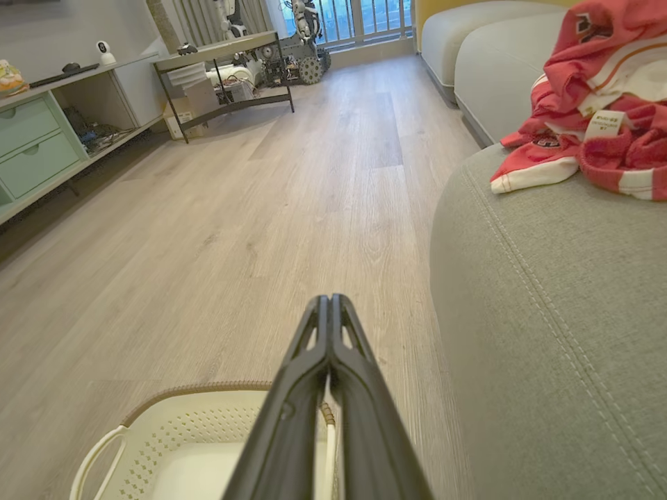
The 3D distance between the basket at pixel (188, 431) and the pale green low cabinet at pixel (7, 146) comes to 1468 mm.
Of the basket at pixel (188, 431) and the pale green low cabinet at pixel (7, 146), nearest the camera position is the basket.
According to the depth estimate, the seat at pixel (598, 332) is 220 mm from the camera.
